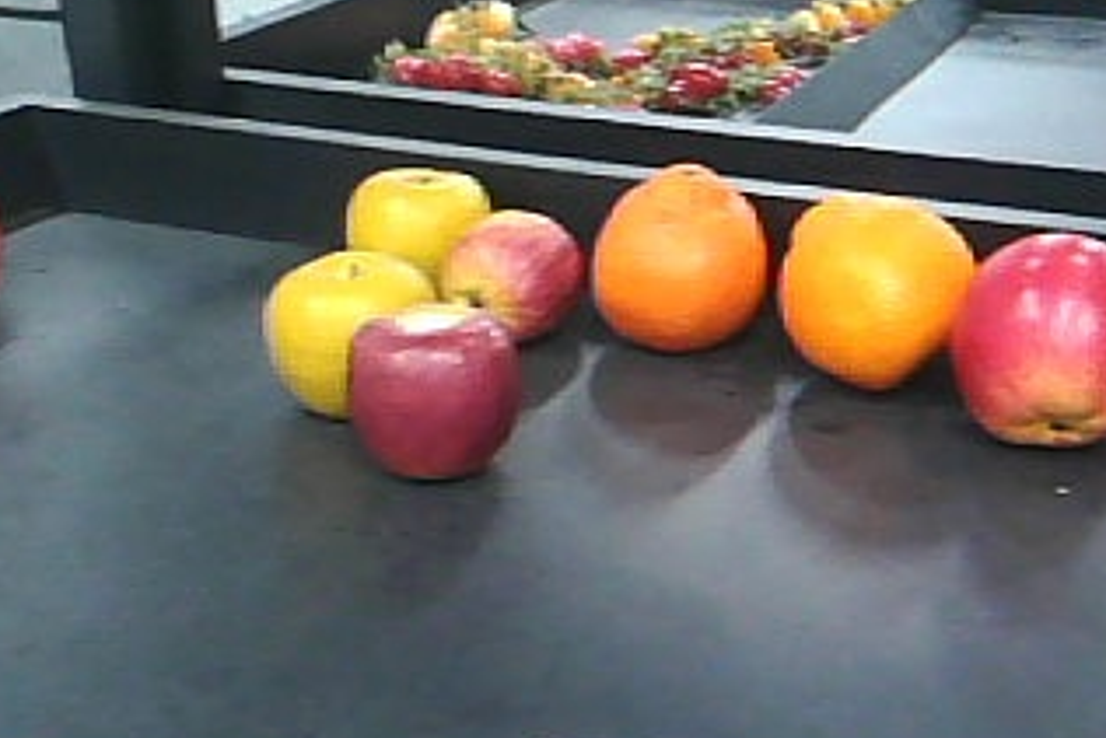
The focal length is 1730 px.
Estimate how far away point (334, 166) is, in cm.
106.6
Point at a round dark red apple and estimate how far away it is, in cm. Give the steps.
Position in the image: (435, 382)
Opposite edges: (435, 302), (435, 477)
Span in pixels = 477 − 302 = 175 px
Real span ≈ 7.9 cm
Distance from the camera = focal length × real span ÷ span in pixels = 1730 × 7.9 ÷ 175 = 78.1 cm
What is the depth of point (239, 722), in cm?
61.0
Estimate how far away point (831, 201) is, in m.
0.87
